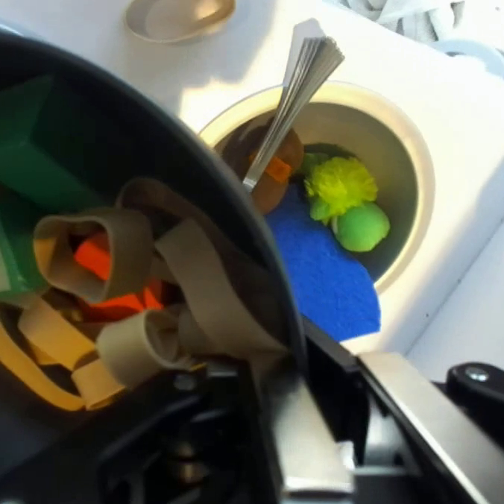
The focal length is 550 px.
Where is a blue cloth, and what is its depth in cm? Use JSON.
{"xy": [332, 285], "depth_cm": 34.2}
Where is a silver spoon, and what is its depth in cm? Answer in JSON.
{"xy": [319, 57], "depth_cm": 26.0}
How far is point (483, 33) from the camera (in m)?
0.687
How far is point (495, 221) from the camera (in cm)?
34.3
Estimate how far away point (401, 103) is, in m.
0.296
